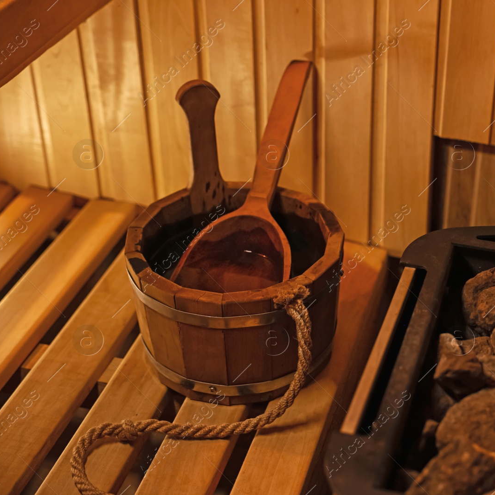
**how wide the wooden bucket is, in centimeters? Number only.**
23

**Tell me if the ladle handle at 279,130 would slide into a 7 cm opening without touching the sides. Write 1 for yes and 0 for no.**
1

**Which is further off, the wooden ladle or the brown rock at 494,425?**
wooden ladle

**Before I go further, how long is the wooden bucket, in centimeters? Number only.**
33

